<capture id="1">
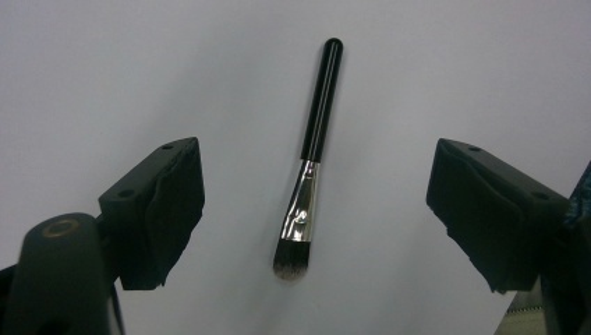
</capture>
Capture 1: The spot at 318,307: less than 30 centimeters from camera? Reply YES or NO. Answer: YES.
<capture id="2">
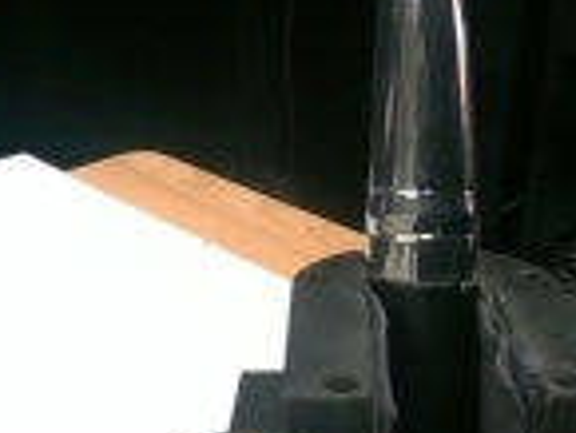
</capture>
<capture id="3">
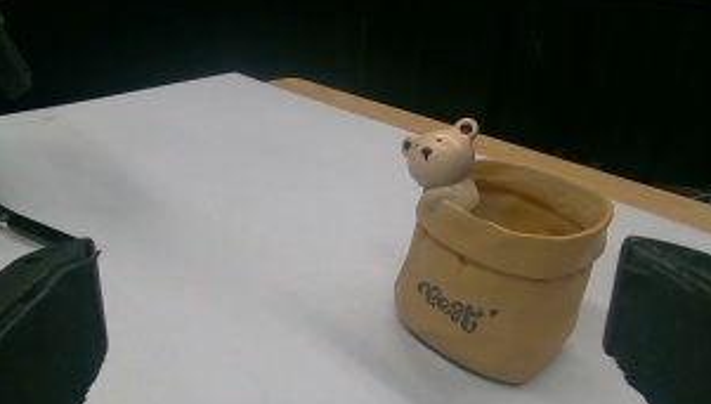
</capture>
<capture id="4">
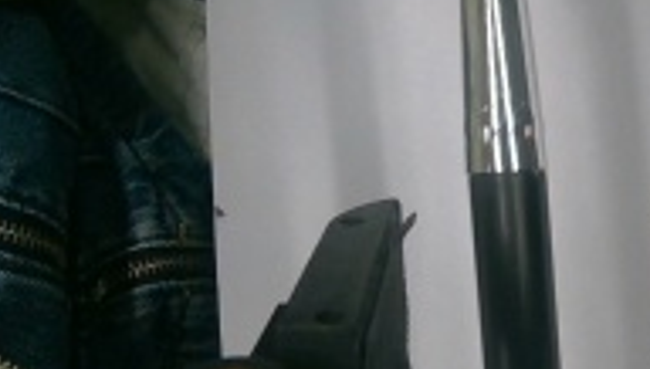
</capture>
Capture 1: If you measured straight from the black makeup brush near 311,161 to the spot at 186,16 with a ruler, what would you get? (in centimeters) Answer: Looks like 11.9 centimeters.
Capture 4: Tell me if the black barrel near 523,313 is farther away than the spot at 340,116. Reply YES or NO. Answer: NO.
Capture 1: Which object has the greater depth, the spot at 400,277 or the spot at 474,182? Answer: The spot at 400,277 is more distant.
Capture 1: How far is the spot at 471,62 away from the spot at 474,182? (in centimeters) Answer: Around 14.1 centimeters.
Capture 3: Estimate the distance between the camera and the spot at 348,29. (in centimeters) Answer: About 155.1 centimeters from the camera.
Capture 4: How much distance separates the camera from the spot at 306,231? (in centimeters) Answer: The spot at 306,231 sits about 21.0 centimeters away.
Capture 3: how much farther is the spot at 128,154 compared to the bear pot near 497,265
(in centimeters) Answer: 24.2 centimeters farther.
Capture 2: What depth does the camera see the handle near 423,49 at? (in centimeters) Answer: The camera is 9.8 centimeters from the handle near 423,49.
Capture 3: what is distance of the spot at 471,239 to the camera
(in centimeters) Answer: About 21.0 centimeters from the camera.
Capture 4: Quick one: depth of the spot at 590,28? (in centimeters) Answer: Looks like 19.7 centimeters.
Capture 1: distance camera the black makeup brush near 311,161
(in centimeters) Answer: About 17.4 centimeters.
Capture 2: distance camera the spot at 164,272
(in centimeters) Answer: Depth: 47.2 centimeters.
